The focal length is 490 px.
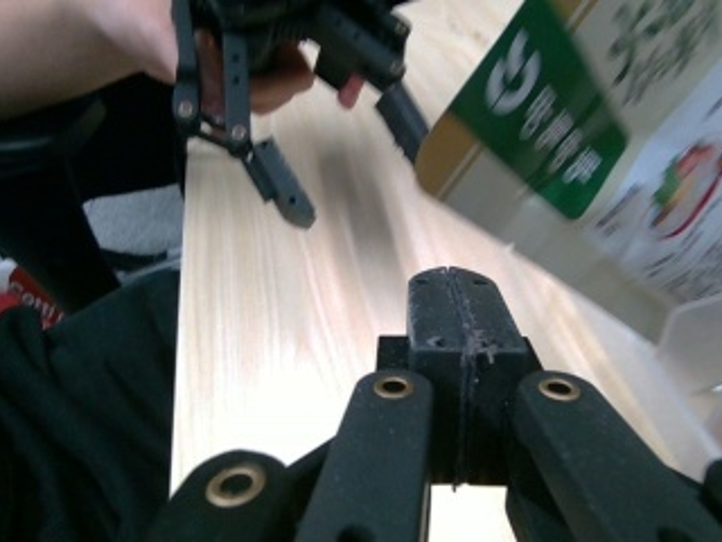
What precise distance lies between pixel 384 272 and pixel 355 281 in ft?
0.056

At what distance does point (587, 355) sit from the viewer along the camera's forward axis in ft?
0.670

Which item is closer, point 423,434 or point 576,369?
point 423,434

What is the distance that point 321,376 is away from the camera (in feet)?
0.779

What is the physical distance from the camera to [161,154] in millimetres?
1273

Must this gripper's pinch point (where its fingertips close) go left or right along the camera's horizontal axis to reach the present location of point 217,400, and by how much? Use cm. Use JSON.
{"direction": "left", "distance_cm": 8.7}

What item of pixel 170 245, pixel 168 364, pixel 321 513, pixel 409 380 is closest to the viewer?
pixel 321 513

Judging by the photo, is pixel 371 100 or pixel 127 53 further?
pixel 371 100

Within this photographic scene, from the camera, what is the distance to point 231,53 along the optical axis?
0.706 feet

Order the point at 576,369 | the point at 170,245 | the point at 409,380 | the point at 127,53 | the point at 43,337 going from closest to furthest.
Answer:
1. the point at 409,380
2. the point at 576,369
3. the point at 127,53
4. the point at 43,337
5. the point at 170,245

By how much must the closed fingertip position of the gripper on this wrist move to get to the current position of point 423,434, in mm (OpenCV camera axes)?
(-10, 14, -51)

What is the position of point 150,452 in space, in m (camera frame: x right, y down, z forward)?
(-0.130, 0.112, 0.313)

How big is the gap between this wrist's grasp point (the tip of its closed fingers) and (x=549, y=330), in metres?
0.128

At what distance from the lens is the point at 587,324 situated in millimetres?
214

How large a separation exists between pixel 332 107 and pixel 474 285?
0.329 m

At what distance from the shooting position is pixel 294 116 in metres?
0.411

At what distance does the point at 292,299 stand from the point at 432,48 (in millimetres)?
274

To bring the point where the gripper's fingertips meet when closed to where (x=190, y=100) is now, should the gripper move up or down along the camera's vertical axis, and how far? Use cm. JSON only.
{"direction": "up", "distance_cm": 7.9}

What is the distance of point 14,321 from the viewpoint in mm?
395

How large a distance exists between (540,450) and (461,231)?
0.219 m

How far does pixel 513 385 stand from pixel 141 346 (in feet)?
1.068

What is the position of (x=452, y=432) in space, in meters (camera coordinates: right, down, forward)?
(0.015, 0.026, 0.079)

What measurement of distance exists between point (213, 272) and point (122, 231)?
4.331 ft

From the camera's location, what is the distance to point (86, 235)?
45.4 cm

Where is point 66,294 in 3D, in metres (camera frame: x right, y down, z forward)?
(-0.268, 0.022, 0.469)

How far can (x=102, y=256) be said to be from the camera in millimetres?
487

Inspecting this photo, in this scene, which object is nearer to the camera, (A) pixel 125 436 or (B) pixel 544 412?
(B) pixel 544 412
